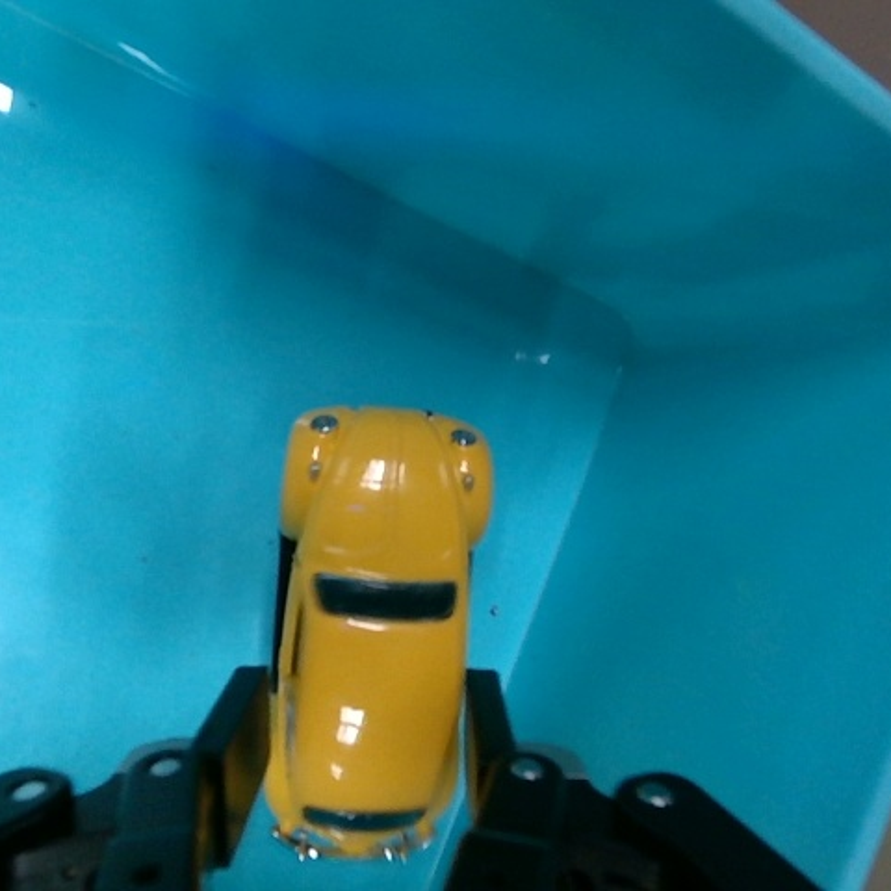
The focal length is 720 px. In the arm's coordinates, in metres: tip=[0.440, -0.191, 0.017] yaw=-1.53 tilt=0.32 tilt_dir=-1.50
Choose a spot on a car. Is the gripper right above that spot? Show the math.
Car: pixel (372, 632)
Where the gripper would land: (371, 709)
Gap right in the picture ≈ -0.003 m
Gap up in the picture ≈ 0.024 m
Picture right, in the arm's axes = (cos(yaw), sin(yaw)) = (cos(-1.53), sin(-1.53)) = (0.041, -0.999)
Picture up, in the arm's axes = (-sin(yaw), cos(yaw)) = (0.999, 0.041)
Move = gap right · picture right + gap up · picture up = -0.003 · (0.041, -0.999) + 0.024 · (0.999, 0.041) = (0.024, 0.004) m
New position = tip + move = (0.440, -0.191) + (0.024, 0.004) = (0.464, -0.187) m
Length of the move = √(0.024² + 0.004²) = 0.024 m
Lined up (within 0.02 m)? 0.024 ≥ 0.02, so no
